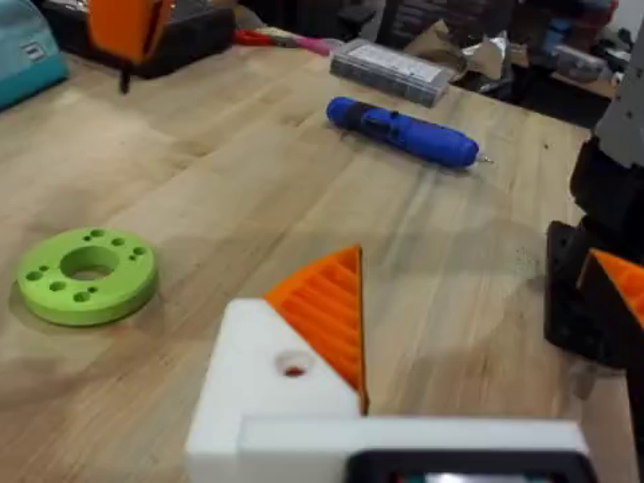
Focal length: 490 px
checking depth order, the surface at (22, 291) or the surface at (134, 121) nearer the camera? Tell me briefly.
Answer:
The surface at (22, 291) sits closer.
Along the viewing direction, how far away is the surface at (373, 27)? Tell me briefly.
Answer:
That's 176.7 centimeters.
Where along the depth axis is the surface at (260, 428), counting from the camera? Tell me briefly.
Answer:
That's 10.6 centimeters.
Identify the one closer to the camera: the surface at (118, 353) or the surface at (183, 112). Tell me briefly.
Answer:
It's the surface at (118, 353).
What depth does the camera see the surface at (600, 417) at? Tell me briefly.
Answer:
34.9 centimeters or so.
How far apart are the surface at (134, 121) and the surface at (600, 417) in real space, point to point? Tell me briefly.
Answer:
About 54.8 centimeters, straight-line.
